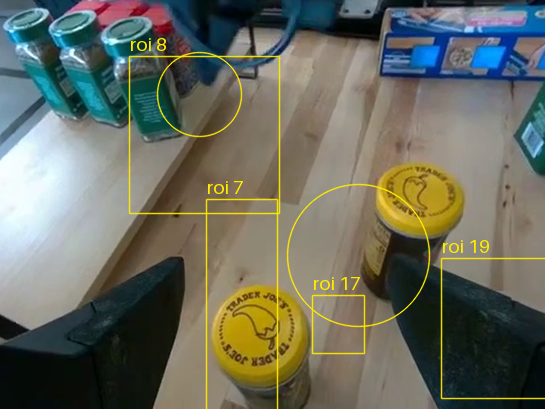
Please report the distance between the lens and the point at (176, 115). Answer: 36.0 cm
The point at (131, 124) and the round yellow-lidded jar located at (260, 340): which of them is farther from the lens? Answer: the point at (131, 124)
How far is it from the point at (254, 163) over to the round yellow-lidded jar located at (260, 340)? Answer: 25.8 cm
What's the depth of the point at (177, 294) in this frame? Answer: 9.8 cm
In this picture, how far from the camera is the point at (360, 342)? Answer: 27.6 cm
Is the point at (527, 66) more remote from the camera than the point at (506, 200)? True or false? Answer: true
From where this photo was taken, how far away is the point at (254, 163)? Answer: 40.5 cm
